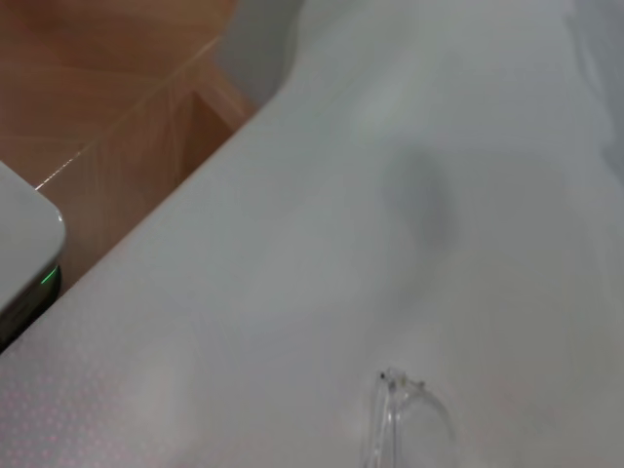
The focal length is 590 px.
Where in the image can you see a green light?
[48, 276]

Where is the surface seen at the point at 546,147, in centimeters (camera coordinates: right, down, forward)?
(12.8, -4.9, 33.5)

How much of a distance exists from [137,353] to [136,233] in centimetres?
4.3

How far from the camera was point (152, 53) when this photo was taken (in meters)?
1.07

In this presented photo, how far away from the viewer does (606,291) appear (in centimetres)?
32.4

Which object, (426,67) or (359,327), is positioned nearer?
(359,327)

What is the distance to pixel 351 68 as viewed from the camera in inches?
11.02

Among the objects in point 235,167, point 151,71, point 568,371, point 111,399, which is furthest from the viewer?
point 151,71

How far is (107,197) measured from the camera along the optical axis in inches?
38.44

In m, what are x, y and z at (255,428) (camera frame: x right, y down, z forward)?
(-0.022, 0.069, 0.212)

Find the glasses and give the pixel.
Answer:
[390, 421]

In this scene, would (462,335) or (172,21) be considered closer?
(462,335)

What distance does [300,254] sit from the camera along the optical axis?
9.46 inches

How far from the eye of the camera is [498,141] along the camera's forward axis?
12.47 inches

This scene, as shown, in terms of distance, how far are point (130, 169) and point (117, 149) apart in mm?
38

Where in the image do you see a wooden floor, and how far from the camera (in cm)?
(107, 78), 102.3 cm

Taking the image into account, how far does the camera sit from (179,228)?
0.22 m

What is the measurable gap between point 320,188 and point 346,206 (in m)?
0.01

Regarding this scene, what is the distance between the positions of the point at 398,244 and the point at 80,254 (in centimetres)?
77.3

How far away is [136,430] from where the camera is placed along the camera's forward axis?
0.638 ft
